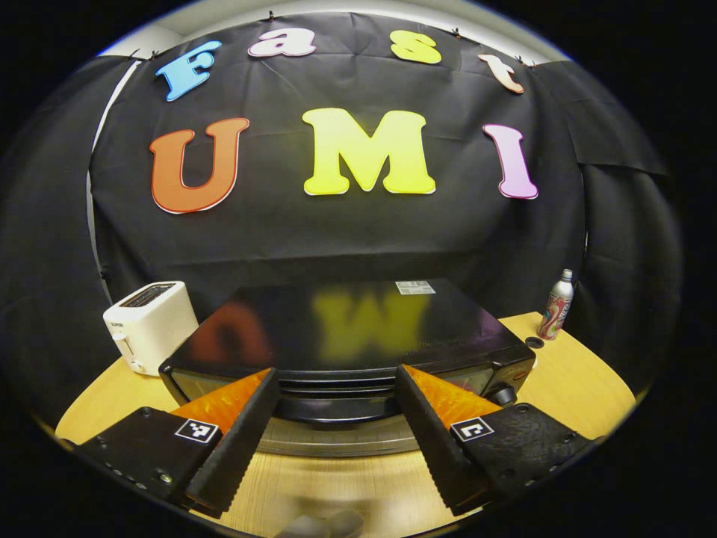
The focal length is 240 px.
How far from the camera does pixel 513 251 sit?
607mm

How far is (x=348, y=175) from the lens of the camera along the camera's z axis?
1.695 ft

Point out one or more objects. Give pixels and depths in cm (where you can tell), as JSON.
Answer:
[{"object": "metal can", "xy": [556, 305]}, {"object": "white toaster", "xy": [151, 325], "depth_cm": 26.4}, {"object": "black electric oven", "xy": [349, 329], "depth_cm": 19.6}]

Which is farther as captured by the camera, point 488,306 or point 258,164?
point 488,306

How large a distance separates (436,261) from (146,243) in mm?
767

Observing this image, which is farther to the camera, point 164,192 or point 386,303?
point 164,192

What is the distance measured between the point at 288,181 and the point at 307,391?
498 millimetres

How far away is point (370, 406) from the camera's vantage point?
0.129 m

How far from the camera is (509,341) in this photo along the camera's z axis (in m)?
0.161

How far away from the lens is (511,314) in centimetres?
66.5

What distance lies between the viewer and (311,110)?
45.9 centimetres

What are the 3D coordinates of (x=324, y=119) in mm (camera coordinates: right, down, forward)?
(-74, -414, 472)

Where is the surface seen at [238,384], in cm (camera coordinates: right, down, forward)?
(-6.7, 7.5, 10.8)

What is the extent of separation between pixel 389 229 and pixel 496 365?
0.450 meters

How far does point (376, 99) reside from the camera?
0.475 m

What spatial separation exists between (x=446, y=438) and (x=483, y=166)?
70.9 centimetres

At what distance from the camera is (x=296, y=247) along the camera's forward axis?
527 millimetres
